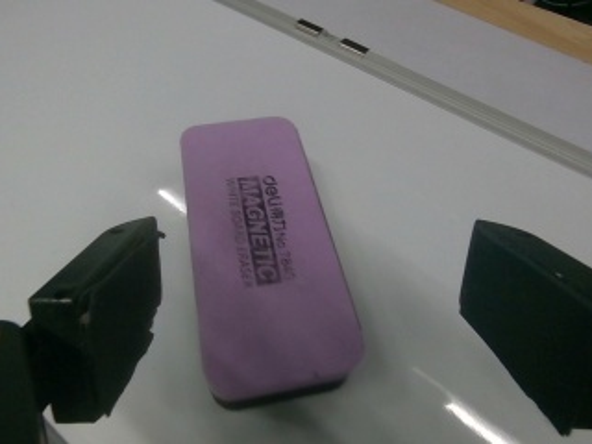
The point at <378, 45> is at a depth of 0.28 meters.
In camera coordinates, the point at <73, 206> has a depth of 0.17 meters.
When the point at <86, 367> and the point at <417, 208> are compared by camera distance, the farther is the point at <417, 208>.
The camera's distance to the point at <537, 341> comes out to 0.07 meters.
Relative to the camera, the point at <452, 339> sits at a depth of 0.16 meters.
